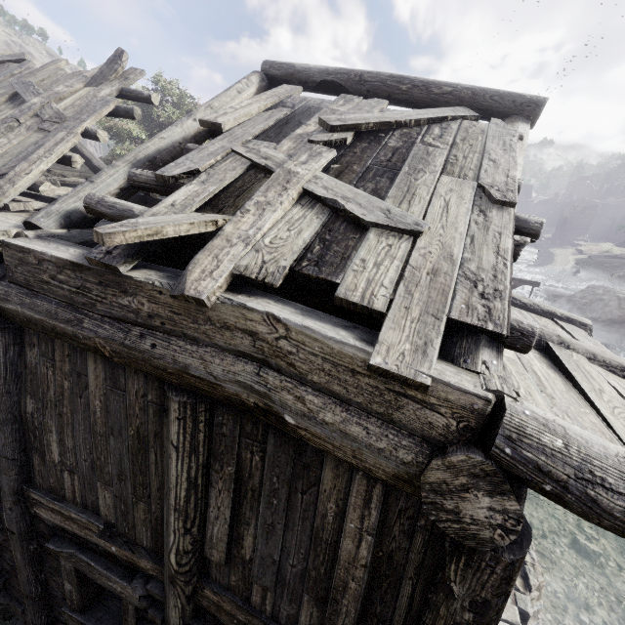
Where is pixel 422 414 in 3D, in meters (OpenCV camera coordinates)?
(0.67, 0.62, 1.91)

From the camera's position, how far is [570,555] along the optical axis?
26.7 feet

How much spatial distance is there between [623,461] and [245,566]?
2995 millimetres

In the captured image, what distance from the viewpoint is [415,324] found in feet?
6.82

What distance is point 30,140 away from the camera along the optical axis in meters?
5.52

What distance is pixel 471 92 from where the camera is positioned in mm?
4938

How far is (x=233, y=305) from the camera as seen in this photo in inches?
88.4

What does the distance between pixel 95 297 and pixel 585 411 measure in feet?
13.3

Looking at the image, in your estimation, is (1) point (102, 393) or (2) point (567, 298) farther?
(2) point (567, 298)

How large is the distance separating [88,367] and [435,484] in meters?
3.08

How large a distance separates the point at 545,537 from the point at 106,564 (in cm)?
1050

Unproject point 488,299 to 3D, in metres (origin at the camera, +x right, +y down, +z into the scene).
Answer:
(1.26, -0.09, 2.24)

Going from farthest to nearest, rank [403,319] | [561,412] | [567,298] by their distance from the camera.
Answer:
[567,298]
[561,412]
[403,319]

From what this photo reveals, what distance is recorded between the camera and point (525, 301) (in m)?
5.47

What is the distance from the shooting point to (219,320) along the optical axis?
7.60 feet

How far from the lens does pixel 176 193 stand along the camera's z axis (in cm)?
311

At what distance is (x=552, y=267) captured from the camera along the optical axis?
1662 inches

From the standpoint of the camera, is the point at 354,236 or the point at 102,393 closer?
the point at 354,236

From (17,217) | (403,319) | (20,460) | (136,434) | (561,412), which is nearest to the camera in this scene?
(403,319)

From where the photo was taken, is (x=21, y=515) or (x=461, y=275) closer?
(x=461, y=275)

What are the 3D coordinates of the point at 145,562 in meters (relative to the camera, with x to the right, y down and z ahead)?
(-1.80, 2.71, 3.38)

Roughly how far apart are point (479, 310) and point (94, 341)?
3099 mm

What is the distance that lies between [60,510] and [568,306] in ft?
103
